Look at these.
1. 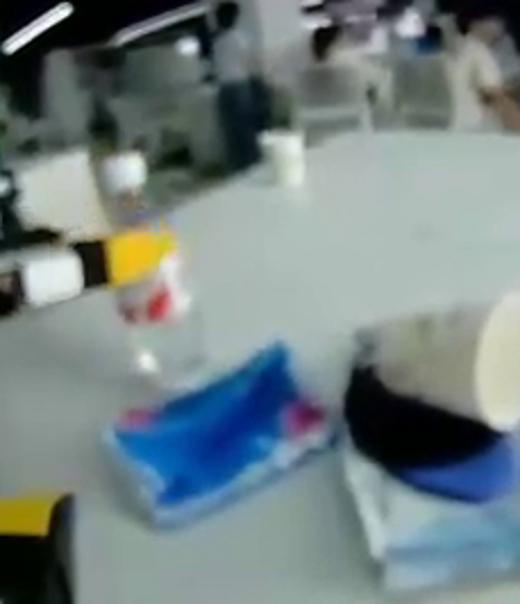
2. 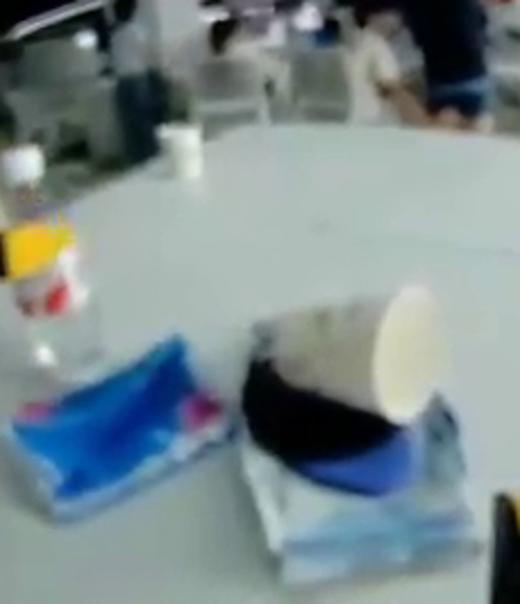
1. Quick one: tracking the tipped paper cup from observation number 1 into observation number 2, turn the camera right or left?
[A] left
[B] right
A
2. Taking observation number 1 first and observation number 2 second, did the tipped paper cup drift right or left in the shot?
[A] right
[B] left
B
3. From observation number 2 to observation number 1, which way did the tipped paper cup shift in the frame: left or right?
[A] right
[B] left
A
